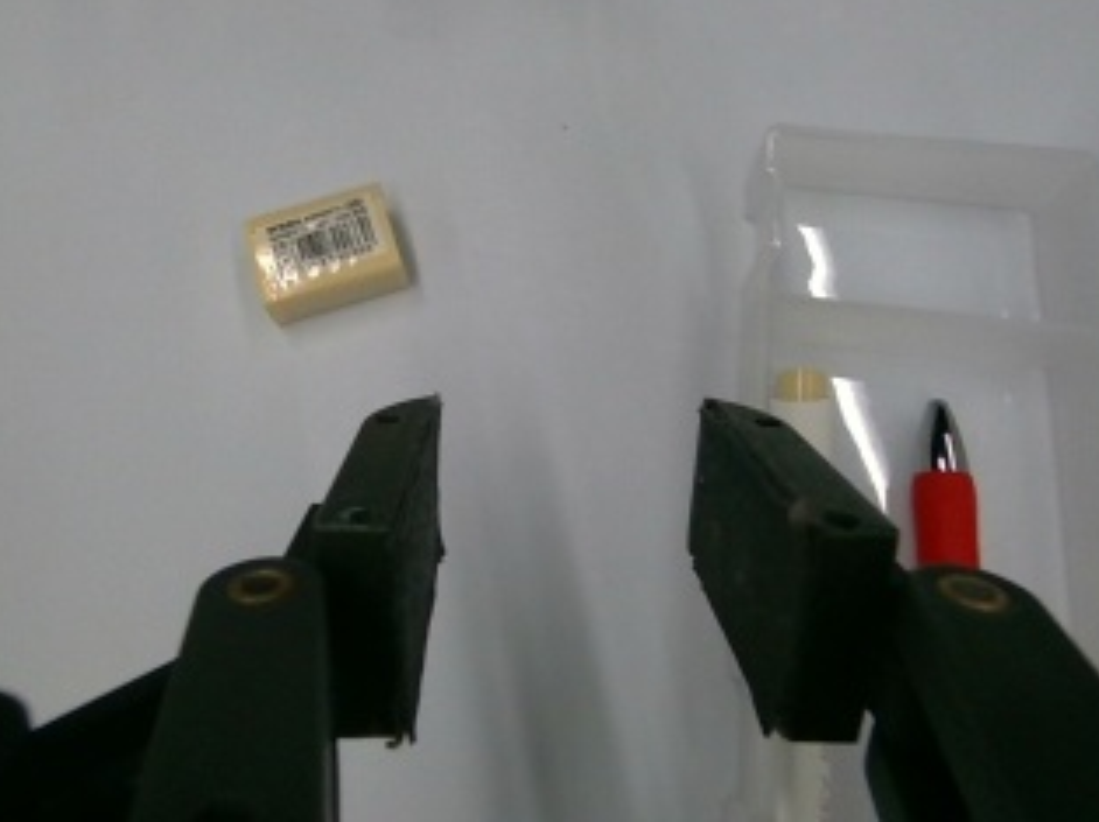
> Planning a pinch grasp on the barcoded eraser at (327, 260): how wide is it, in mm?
about 32 mm
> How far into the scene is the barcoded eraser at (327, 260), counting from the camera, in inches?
about 6.7 in
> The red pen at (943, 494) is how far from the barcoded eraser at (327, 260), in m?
about 0.136 m
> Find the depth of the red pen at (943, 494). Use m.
about 0.149 m
